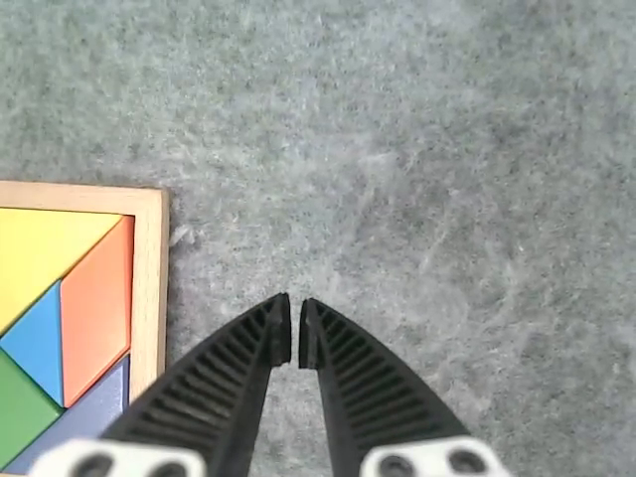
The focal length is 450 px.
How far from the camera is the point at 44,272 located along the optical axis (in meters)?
0.168

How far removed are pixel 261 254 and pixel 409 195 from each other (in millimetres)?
61

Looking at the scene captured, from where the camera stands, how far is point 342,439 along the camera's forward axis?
0.082m

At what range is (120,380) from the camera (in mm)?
169

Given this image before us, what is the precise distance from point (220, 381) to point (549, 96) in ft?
0.500

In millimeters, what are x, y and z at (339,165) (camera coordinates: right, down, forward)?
(10, -26, 171)

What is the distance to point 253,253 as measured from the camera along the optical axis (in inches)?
6.85

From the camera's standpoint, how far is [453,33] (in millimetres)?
168

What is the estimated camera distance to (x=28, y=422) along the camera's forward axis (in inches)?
6.67

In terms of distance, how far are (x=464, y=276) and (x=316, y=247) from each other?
0.187 ft

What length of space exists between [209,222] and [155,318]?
0.041 meters

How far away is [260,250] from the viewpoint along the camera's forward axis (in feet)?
0.570

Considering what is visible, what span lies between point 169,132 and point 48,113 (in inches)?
1.86

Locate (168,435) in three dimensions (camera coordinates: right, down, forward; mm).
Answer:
(-25, 36, 80)

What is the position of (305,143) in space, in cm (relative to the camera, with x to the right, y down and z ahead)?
(-0.3, -3.4, 17.1)

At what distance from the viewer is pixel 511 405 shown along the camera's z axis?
17.3 centimetres

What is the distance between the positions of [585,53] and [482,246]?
0.080m

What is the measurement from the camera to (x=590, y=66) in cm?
16.6
